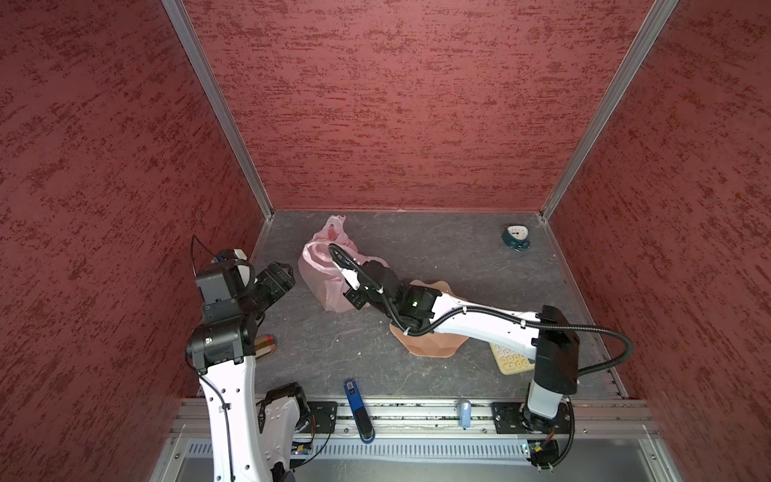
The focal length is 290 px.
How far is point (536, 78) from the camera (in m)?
0.855
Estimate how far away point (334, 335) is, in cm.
89.6
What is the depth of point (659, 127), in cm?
74.4
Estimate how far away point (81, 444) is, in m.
0.524
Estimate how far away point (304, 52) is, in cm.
79.4
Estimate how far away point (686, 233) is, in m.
0.677
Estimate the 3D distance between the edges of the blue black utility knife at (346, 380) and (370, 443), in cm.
15.7
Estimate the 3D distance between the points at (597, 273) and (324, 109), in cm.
104.3
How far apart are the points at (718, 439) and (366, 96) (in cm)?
117.9
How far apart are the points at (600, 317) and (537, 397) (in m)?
0.527
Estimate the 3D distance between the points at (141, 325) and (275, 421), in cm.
37.6
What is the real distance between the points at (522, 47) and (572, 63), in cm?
16.5
